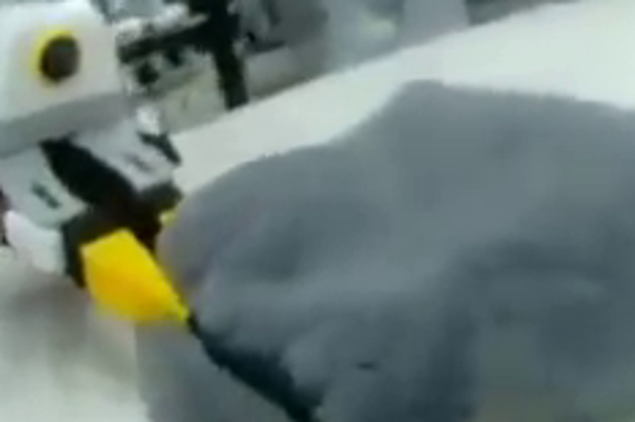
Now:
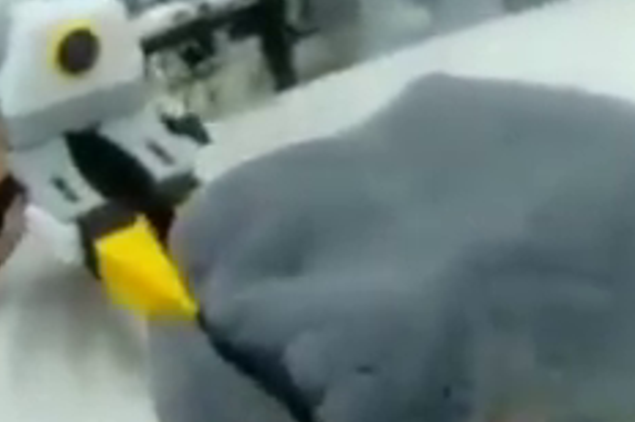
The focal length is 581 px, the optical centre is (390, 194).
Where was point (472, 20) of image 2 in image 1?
[437, 32]
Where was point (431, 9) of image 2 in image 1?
[396, 22]
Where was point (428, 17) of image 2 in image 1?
[393, 30]
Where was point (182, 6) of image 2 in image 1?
[133, 24]
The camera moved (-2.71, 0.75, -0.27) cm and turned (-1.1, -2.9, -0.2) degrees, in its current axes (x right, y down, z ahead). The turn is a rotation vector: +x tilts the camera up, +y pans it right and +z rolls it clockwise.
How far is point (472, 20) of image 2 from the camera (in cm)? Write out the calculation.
Match in image 1: (437, 32)
Lens distortion: too large to triangulate
Depth ~ 223.8 cm
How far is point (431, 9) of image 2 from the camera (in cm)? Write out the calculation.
Match in image 1: (396, 22)
Lens distortion: too large to triangulate
Depth ~ 236.3 cm
